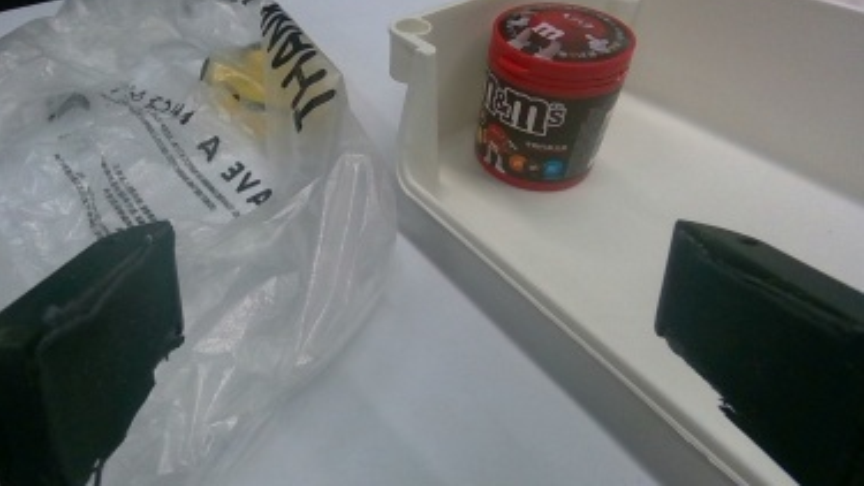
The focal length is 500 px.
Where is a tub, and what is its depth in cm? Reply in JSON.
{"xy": [549, 95], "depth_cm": 22.1}
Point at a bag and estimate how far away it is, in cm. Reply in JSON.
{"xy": [118, 153], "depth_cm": 27.0}
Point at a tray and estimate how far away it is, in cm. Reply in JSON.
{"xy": [634, 210], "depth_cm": 25.3}
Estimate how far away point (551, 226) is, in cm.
24.4
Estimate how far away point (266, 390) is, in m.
0.16
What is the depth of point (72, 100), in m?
0.30
